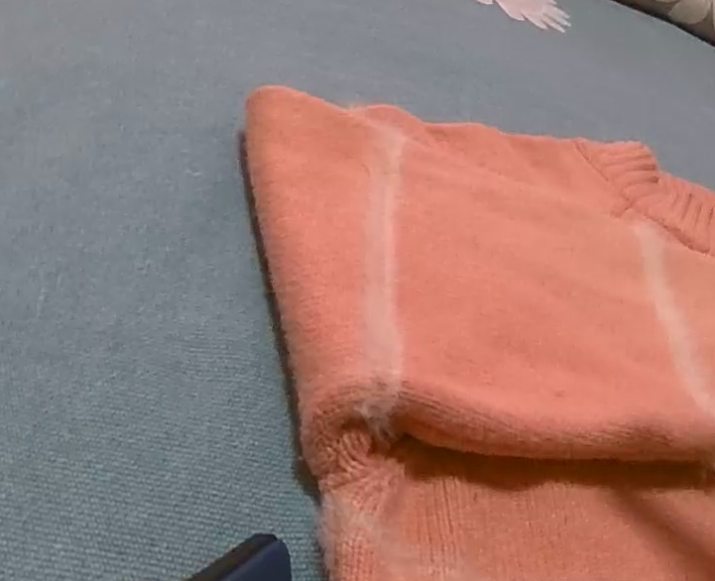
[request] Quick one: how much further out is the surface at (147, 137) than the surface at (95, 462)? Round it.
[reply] 0.10 m
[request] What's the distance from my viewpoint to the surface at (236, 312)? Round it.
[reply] 0.20 m
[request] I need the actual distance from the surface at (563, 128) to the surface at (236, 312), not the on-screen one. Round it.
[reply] 0.24 m
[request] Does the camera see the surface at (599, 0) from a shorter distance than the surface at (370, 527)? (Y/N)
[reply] N
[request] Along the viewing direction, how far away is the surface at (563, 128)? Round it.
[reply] 0.38 m
